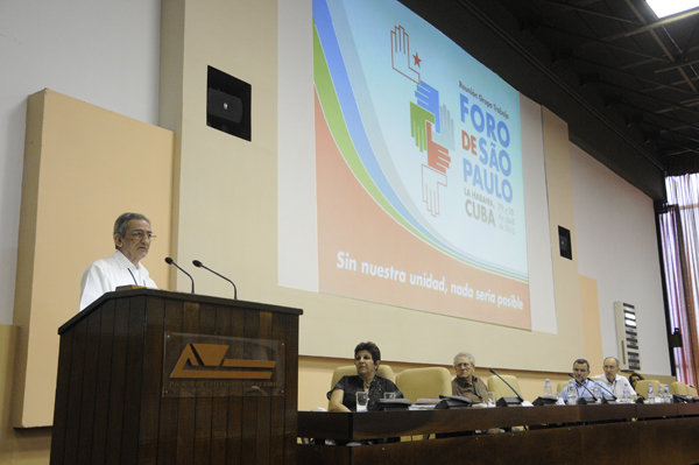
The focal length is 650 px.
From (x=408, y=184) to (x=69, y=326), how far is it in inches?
137

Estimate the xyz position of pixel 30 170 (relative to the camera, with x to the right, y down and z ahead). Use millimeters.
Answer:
(-1483, -287, 3027)

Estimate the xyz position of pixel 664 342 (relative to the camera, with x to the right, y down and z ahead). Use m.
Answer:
(5.23, 1.82, 10.80)

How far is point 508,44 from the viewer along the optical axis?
24.1 ft

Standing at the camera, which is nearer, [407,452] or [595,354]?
[407,452]

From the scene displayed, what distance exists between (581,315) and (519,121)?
2.55 meters

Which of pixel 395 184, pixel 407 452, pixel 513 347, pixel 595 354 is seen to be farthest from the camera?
pixel 595 354

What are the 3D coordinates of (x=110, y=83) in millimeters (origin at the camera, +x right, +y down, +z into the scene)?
(-1289, -803, 3504)

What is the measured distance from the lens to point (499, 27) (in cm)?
711

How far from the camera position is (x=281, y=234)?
4086 millimetres

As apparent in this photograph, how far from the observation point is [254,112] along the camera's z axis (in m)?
4.01

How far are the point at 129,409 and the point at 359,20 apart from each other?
3896 millimetres

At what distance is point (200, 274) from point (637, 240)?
29.2ft

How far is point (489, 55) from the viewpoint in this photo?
6879mm

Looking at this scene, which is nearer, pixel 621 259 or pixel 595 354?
pixel 595 354

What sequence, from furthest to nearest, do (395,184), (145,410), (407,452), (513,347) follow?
(513,347), (395,184), (407,452), (145,410)

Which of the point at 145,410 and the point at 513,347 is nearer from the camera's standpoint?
the point at 145,410

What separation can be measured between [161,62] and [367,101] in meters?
1.66

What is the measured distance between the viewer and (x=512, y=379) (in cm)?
449

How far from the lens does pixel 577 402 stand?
12.9 ft

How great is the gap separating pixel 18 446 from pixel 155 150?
1570 millimetres

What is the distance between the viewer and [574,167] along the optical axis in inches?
349

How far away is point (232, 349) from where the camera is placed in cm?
194
